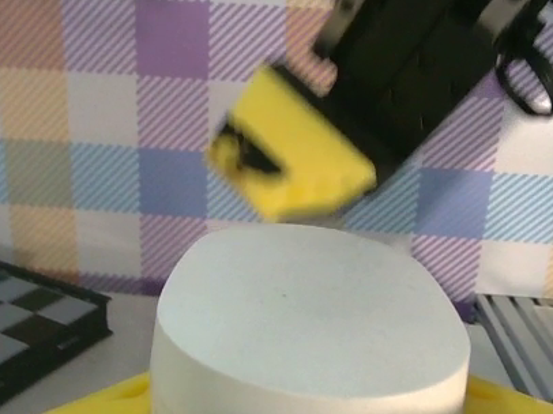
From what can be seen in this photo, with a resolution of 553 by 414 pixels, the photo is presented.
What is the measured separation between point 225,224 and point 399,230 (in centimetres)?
22.3

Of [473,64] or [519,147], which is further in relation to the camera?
[519,147]

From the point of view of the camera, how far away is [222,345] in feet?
0.182

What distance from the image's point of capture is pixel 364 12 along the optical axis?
19.7 cm

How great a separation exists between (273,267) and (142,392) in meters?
0.027

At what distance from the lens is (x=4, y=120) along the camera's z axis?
68.1cm

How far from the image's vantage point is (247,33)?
0.621 metres

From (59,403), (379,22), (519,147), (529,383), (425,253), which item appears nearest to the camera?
(379,22)

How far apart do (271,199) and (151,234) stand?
0.575 metres

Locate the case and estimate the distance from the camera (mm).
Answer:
(308,360), 54 mm

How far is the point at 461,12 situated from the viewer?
0.596ft

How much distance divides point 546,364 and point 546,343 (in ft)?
0.142

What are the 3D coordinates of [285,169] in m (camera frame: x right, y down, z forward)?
(0.003, -0.011, 0.162)

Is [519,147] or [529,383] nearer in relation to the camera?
[529,383]

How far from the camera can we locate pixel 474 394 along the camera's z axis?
0.072 metres

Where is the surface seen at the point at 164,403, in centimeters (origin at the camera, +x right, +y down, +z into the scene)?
(-1.2, 2.2, 6.0)

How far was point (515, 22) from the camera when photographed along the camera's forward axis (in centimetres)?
18.7

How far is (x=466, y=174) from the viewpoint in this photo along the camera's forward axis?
644mm
